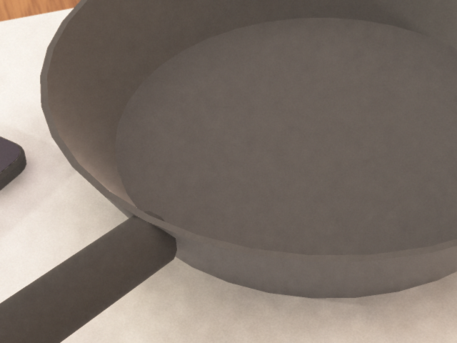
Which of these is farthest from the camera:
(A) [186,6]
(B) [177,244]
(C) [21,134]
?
(A) [186,6]

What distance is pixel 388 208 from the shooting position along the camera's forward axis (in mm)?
438

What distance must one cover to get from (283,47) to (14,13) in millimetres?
1271

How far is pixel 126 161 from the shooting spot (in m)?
0.466

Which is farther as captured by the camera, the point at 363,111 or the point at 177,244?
the point at 363,111

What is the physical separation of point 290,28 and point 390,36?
5.0 cm

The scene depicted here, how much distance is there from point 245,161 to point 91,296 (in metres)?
0.133

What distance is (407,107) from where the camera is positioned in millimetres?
488

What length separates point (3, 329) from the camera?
32.6 centimetres

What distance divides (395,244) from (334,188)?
1.58 inches

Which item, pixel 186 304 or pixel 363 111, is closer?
pixel 186 304

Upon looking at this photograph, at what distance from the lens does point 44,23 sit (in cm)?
55.8

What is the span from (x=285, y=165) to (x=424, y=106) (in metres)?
0.075

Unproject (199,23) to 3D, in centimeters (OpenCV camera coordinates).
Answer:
(-1.4, -7.4, 53.3)

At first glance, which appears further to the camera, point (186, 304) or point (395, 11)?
point (395, 11)

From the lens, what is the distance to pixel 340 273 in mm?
374

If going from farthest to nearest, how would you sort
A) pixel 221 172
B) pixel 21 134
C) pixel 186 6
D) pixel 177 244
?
pixel 186 6 → pixel 21 134 → pixel 221 172 → pixel 177 244

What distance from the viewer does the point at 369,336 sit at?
393 mm

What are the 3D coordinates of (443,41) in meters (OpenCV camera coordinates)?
(0.106, -0.064, 0.526)

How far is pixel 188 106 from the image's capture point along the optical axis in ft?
1.621

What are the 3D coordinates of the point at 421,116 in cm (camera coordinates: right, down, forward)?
(8.7, -2.5, 48.2)

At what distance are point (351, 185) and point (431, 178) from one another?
0.034m

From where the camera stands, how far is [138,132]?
48.1cm
